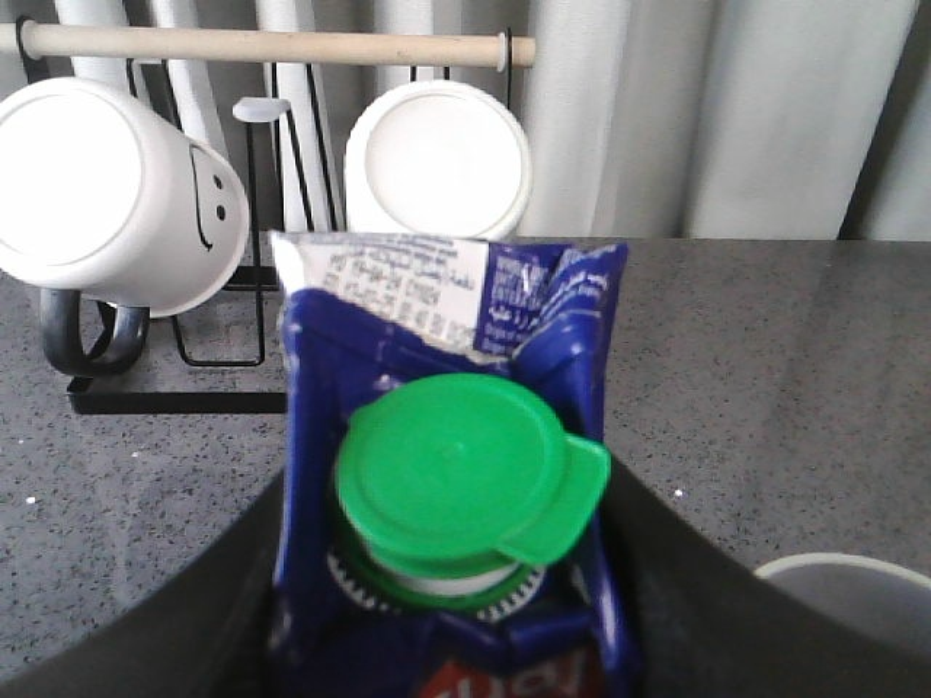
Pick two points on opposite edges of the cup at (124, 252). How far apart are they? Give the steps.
Physical size ~ 12.3 cm
Endpoints: (124, 93), (124, 368)
Apparent size = 368 - 93 = 275 px
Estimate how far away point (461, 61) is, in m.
0.33
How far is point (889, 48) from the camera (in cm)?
46.1
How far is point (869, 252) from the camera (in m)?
0.52
